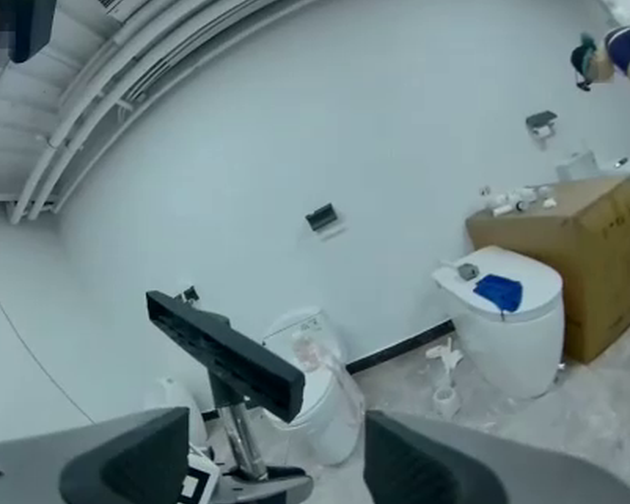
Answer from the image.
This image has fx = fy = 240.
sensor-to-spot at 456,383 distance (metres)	1.0
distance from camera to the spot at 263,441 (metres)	1.2
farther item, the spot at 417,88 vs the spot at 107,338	spot at 107,338
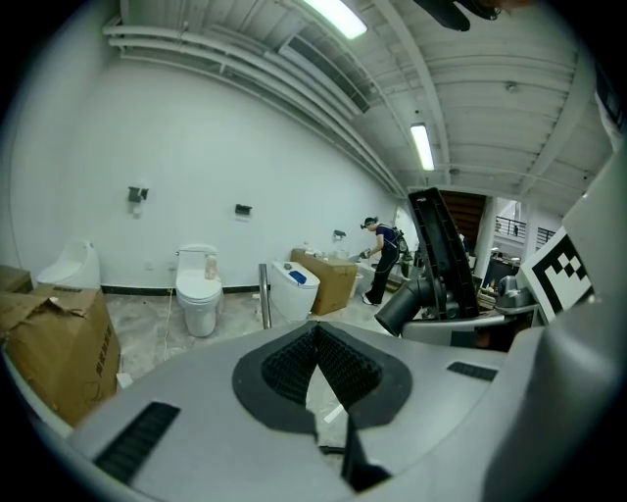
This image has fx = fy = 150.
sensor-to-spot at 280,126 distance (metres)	1.6
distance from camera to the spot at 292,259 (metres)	2.1
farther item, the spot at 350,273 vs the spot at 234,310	spot at 350,273
